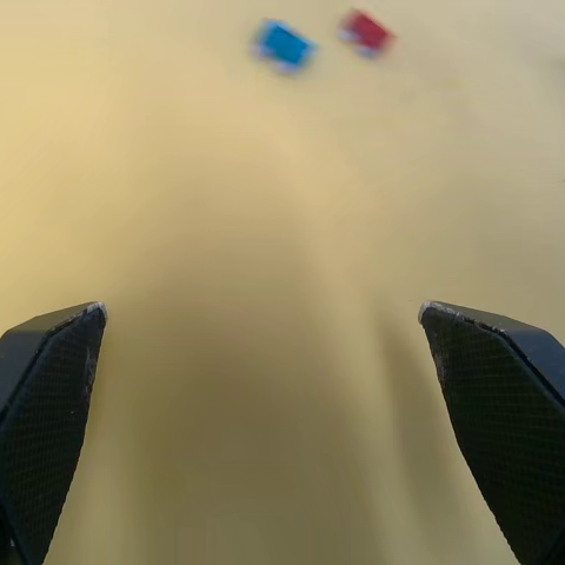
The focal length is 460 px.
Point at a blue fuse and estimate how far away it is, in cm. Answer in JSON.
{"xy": [279, 44], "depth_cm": 16.4}
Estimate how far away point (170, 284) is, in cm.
11.1
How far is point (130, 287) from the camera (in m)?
0.107
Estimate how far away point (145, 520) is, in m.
0.084
